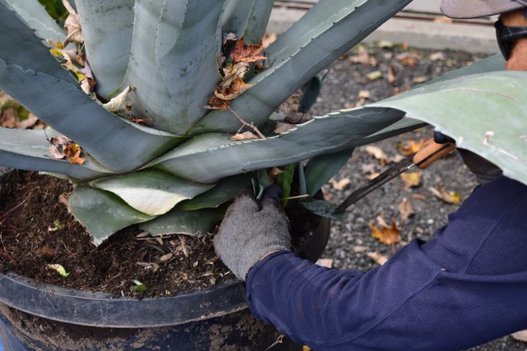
What depth would a depth sensor at the camera report for the dried dead leaf located at (x=247, y=52)? Roughly is fine. Answer in a sentence.
The dried dead leaf located at (x=247, y=52) appears at a camera distance of 1.5 m.

How far off is the gray work glove located at (x=251, y=231) from whoever took this picture? Roughly is fine. Answer in a sentence.
The gray work glove located at (x=251, y=231) lies at roughly 1.5 m from the camera.

The pruner handle located at (x=431, y=153): less than 2 m from camera?
yes

At what distance from the camera does the spot at pixel (x=154, y=102) appear? Roughly is fine. Answer in a sentence.
From the lens, the spot at pixel (x=154, y=102) is about 1.4 m away.

How much distance separates the camera from the spot at pixel (x=145, y=33)? Roughly is fine. Answer in a sentence.
Judging by eye, the spot at pixel (x=145, y=33) is 1.3 m from the camera.

Find the distance between the spot at pixel (x=502, y=281) and the camera. Roughly is fine. Answer in a sentence.
The spot at pixel (x=502, y=281) sits 1.2 m from the camera.

Does the spot at pixel (x=483, y=102) sit beyond the 0.5 m mark from the camera?
yes

